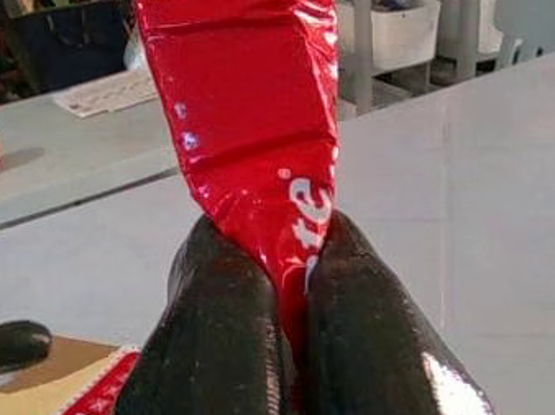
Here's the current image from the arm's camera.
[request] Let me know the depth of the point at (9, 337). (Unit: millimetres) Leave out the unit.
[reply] 212
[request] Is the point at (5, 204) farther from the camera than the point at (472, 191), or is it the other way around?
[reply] point at (5, 204)
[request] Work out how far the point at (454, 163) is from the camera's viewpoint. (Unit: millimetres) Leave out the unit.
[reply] 477
